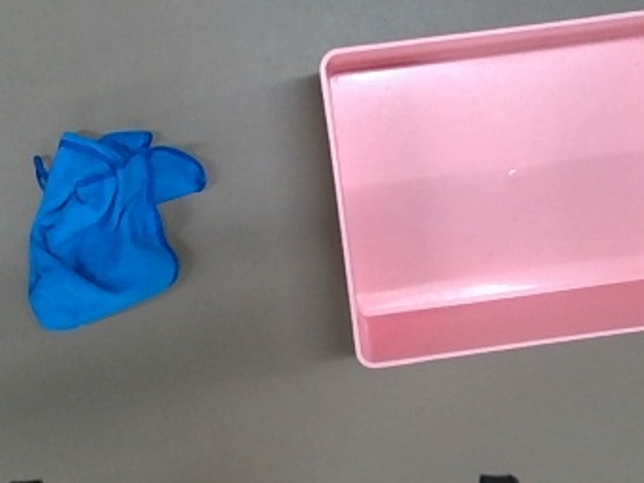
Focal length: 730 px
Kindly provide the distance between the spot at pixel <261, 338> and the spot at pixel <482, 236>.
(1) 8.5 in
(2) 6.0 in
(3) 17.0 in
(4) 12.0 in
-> 1
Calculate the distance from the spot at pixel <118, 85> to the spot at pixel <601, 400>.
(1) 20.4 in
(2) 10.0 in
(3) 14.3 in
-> 1
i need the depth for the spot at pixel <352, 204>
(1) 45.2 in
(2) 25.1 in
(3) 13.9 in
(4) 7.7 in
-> 2
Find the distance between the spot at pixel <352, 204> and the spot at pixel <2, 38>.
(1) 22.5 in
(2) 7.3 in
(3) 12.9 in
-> 3
